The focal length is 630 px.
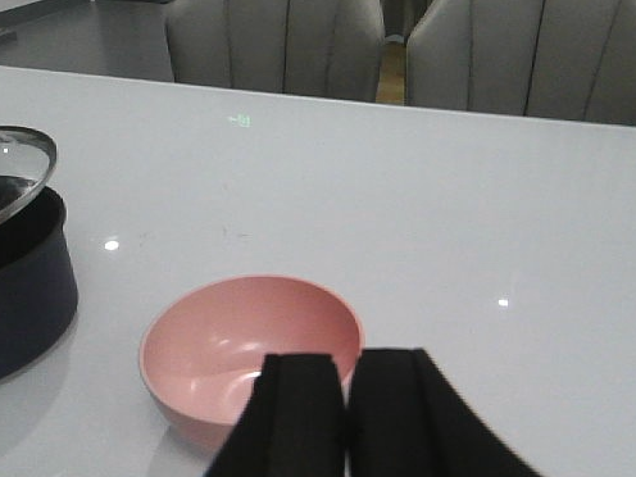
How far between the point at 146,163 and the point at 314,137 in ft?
0.685

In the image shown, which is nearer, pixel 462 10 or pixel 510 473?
pixel 510 473

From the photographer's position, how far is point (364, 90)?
4.209 ft

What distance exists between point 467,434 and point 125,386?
383 mm

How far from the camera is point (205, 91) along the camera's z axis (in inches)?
37.43

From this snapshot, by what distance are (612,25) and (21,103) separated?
100.7 cm

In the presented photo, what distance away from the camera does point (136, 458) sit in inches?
15.06

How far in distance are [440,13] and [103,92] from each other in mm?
642

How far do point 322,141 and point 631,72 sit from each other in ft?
2.181

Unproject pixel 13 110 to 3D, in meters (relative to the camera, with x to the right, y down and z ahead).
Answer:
(-0.420, -0.176, 0.883)

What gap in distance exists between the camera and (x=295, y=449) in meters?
0.088

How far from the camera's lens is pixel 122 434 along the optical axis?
39.9 centimetres

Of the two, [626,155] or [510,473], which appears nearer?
[510,473]

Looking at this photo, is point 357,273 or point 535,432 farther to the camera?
point 357,273

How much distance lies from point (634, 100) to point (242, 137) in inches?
29.16

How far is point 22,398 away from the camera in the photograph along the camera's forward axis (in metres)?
0.424

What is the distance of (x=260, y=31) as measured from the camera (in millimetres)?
1400

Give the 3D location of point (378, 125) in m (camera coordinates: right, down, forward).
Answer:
(0.081, -0.152, 0.838)

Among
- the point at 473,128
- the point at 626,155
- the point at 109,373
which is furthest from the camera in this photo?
the point at 473,128

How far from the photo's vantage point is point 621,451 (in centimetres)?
38.4

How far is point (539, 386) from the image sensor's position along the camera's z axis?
0.430 meters

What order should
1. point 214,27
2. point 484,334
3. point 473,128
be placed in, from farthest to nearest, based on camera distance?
point 214,27 → point 473,128 → point 484,334

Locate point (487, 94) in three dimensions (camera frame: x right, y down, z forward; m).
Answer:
(0.344, -0.292, 1.270)
